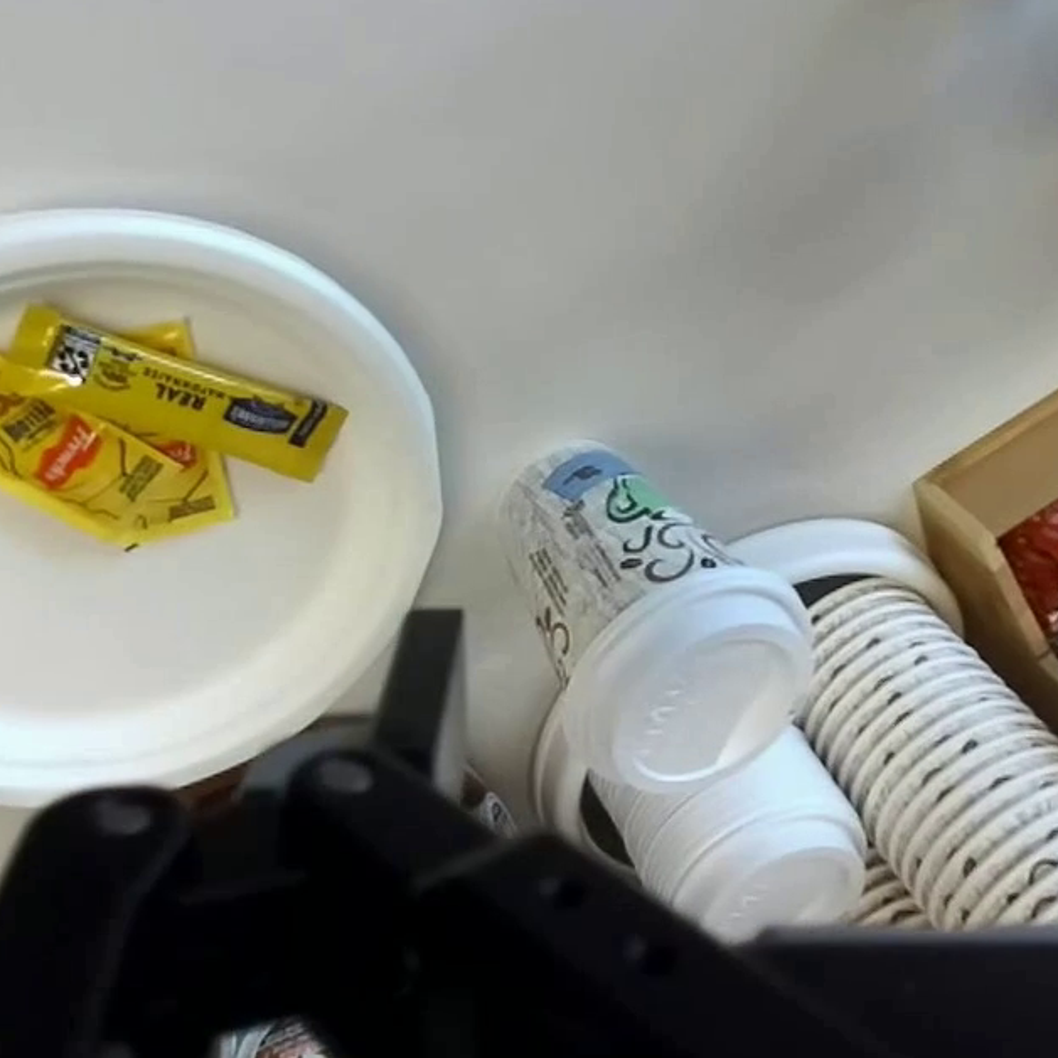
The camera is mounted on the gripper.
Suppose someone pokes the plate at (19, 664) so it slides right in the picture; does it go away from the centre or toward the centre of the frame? Toward the centre.
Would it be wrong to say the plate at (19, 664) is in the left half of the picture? No.
